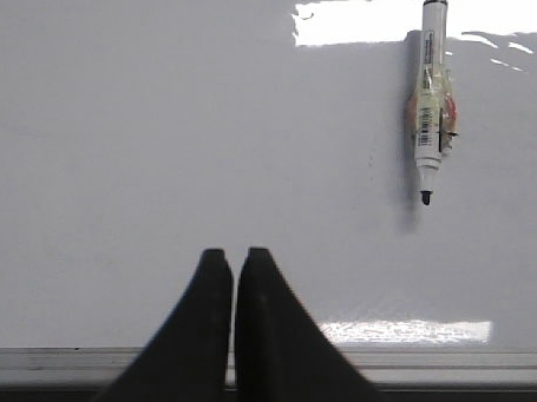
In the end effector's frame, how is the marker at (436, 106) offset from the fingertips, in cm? It's 12.2 cm right, 3.9 cm down and 22.8 cm forward in the gripper's frame.
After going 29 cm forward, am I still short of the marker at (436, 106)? no
